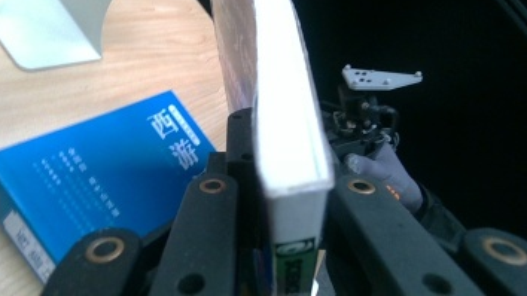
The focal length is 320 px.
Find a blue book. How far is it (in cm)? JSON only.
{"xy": [98, 168], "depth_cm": 22.6}
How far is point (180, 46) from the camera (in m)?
0.467
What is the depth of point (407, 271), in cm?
4.9
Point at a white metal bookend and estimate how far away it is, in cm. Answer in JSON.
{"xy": [60, 6], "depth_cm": 34.5}
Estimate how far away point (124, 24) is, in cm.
40.5
